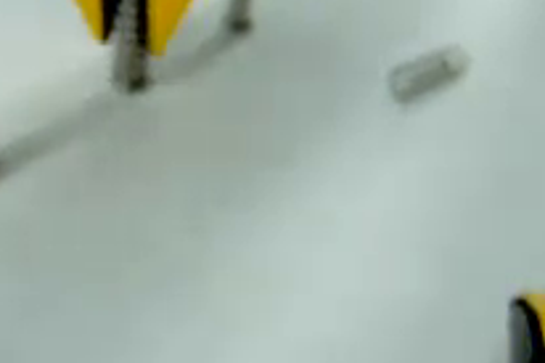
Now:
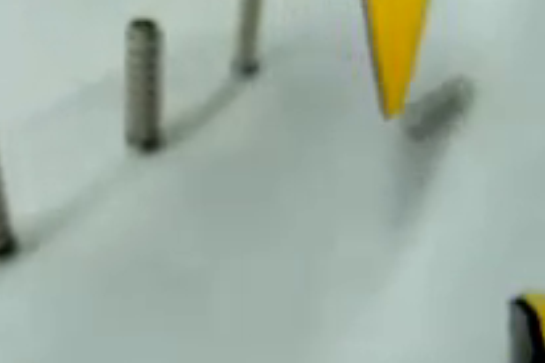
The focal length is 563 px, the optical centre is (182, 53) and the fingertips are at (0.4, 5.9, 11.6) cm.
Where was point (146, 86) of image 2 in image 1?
[135, 30]
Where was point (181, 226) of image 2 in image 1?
[160, 162]
